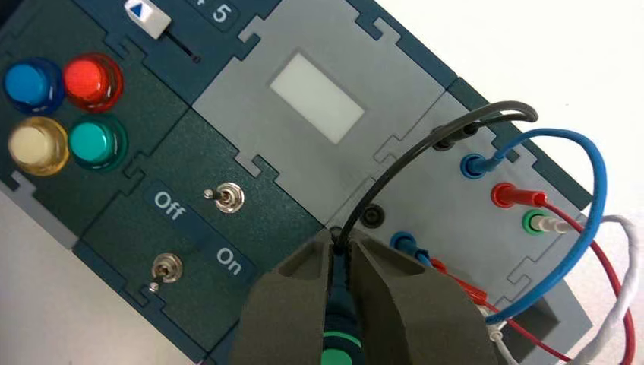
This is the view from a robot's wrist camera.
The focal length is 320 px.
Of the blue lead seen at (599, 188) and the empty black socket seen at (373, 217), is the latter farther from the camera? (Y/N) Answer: Y
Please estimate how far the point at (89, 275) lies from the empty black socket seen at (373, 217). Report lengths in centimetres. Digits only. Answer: 25.3
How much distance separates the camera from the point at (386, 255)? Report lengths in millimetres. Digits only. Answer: 103
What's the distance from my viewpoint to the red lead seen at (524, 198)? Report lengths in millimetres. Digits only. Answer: 153
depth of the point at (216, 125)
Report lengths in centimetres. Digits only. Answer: 18.0
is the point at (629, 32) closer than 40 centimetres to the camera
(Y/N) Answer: Y
